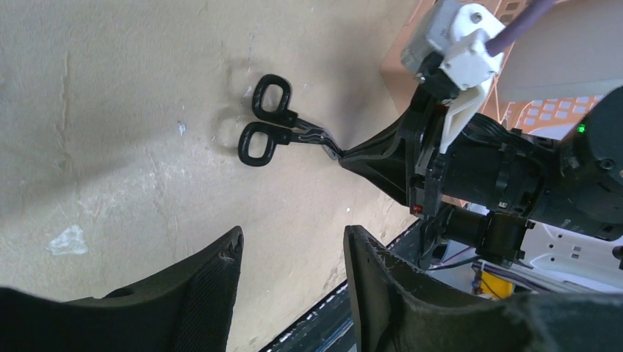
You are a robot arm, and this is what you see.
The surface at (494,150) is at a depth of 0.212 m.
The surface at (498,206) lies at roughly 0.219 m from the camera.
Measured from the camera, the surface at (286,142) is 0.249 m away.
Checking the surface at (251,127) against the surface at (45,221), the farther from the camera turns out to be the surface at (251,127).
